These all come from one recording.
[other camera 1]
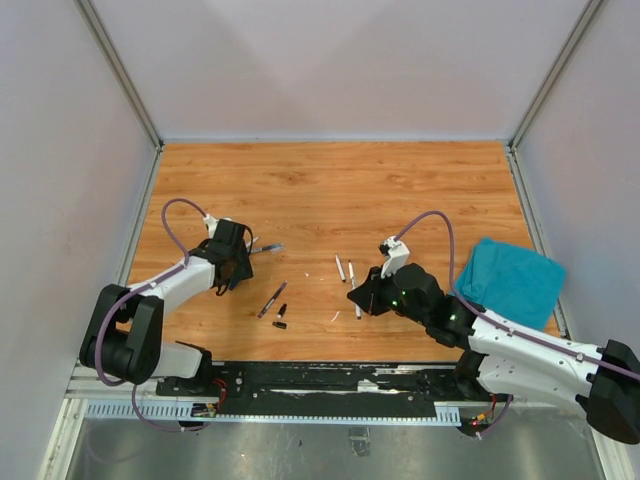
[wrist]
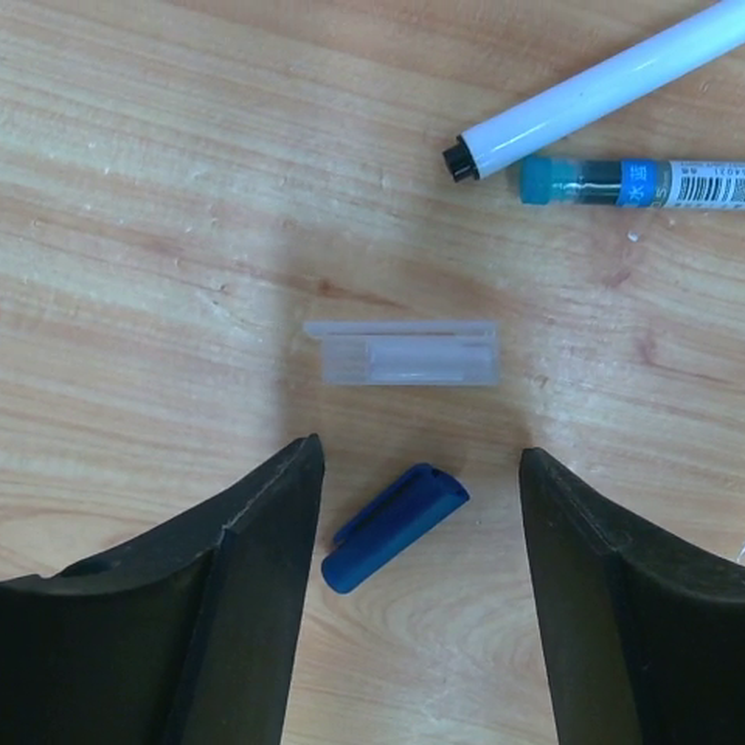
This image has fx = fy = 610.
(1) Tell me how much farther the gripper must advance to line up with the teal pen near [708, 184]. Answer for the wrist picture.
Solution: approximately 2.9 cm
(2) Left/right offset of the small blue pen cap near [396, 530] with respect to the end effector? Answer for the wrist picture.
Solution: 0.5 cm to the left
